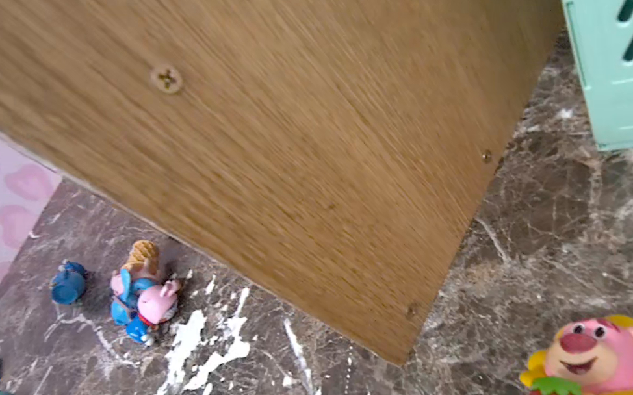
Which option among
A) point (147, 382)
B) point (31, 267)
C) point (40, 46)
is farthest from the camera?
point (31, 267)

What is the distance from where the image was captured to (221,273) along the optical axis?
0.385 metres

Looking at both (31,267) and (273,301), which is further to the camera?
(31,267)

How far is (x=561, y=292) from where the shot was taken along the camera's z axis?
19.1 cm

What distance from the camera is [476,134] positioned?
0.774 ft

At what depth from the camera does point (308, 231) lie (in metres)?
0.176

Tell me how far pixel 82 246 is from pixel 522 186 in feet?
1.769

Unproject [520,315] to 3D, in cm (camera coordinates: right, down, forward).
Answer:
(10.2, 5.5, 19.9)

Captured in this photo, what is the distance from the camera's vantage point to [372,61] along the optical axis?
0.599ft

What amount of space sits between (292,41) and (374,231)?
0.080 metres

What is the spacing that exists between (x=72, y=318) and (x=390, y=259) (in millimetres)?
428

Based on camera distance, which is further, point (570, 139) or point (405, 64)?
point (570, 139)

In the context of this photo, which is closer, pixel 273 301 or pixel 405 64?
pixel 405 64

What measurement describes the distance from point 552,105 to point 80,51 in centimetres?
23.7

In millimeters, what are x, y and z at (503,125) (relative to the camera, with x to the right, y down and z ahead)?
(114, -41, 253)

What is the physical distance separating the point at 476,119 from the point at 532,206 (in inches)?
2.16

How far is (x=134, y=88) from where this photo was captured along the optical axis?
0.441 ft

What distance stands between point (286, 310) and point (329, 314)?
13.0cm

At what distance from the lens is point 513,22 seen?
24.2cm

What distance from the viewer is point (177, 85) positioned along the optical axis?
14.0 cm

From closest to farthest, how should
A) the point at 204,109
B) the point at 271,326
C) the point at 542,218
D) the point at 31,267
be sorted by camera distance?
the point at 204,109
the point at 542,218
the point at 271,326
the point at 31,267

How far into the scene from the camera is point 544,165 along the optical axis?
9.21 inches

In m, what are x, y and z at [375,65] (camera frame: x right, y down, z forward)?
(0.026, -0.050, 0.184)
